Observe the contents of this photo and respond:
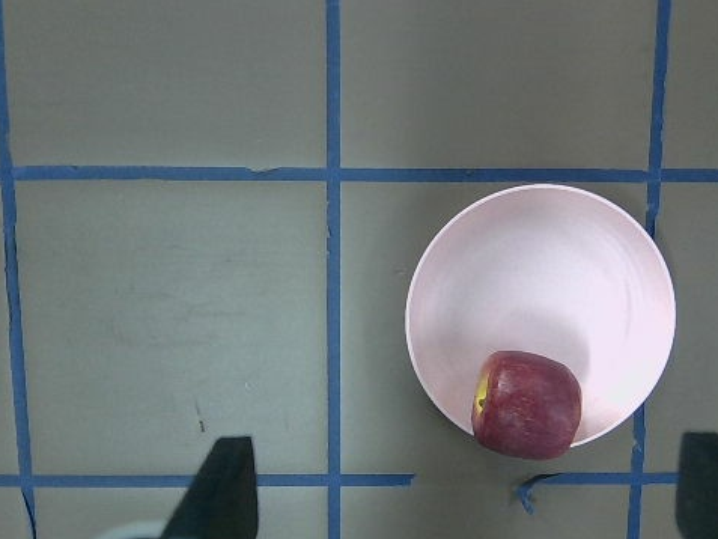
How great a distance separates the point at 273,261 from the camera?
0.536 meters

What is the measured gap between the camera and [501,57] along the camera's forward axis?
20.09 inches

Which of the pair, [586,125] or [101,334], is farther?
[101,334]

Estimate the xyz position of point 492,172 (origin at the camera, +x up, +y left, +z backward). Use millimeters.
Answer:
(72, -100, -520)

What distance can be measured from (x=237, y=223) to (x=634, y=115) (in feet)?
1.003

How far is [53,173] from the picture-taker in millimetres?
537

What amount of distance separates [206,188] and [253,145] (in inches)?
1.87

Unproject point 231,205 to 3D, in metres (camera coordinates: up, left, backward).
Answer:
(0.047, 0.094, -0.533)

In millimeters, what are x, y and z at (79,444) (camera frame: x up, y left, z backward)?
(-136, 216, -561)

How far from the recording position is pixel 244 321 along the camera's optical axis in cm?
54.3

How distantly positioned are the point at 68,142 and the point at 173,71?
93 millimetres

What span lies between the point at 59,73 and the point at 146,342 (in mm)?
206

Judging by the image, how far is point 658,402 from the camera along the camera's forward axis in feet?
1.750

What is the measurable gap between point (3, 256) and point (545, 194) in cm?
40.2

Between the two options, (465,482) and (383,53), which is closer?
(383,53)

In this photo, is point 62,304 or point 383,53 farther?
point 62,304

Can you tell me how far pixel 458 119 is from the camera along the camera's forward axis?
0.517 m

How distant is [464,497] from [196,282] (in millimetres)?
267

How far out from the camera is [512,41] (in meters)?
0.508

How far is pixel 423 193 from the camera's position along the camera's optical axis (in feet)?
1.722

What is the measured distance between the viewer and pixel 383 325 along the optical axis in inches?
21.18
